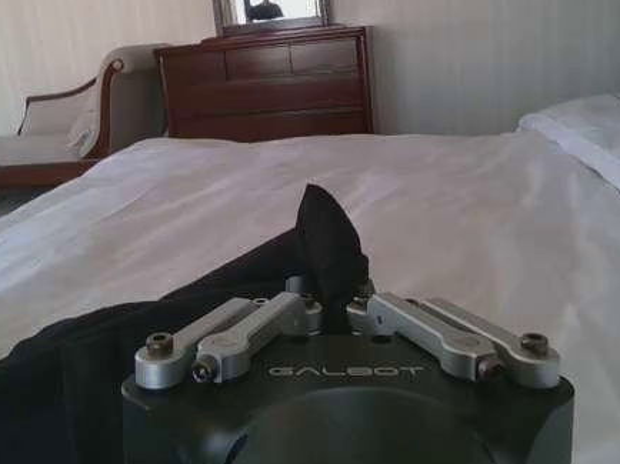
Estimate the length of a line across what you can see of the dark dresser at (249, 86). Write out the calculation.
Real span ≈ 110.7 cm
Edge pixels: (165, 93), (368, 77)
Span in the image = √((368 - 165)² + (93 - 77)²) = 204 px
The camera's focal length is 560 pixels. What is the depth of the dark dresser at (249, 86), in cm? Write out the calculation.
Depth = focal length × real span / span in the image = 560 × 110.7 / 204 = 303.9 cm
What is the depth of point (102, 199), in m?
1.007
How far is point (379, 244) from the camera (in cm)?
68.7
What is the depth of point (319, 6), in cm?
321.9
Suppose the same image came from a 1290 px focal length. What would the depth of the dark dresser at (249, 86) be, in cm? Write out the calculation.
Depth = focal length × real span / span in the image = 1290 × 110.7 / 204 = 700.0 cm
